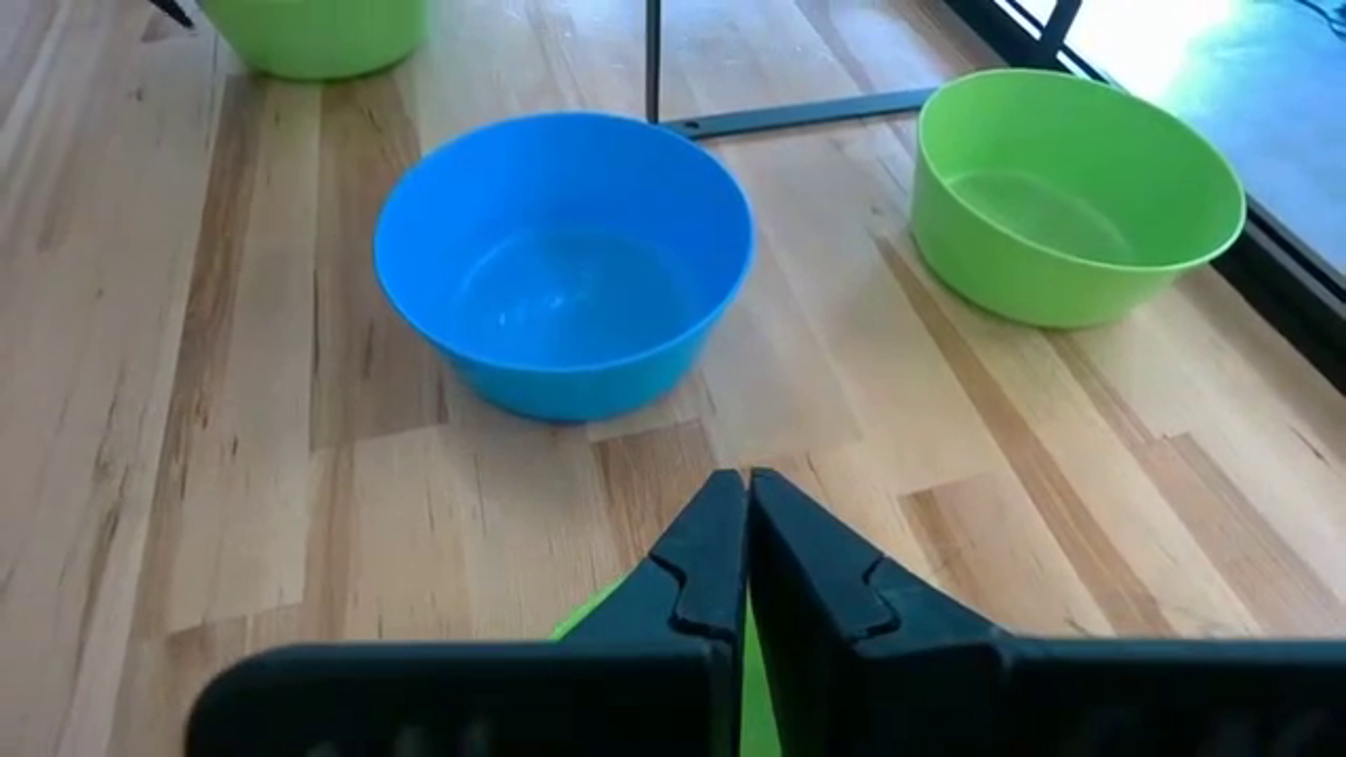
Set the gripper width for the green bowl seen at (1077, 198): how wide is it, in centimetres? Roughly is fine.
11 cm
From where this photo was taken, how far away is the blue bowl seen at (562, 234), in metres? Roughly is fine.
0.27 m
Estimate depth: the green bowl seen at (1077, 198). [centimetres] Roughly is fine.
31 cm
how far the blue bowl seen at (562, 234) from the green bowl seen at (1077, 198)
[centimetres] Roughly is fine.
23 cm
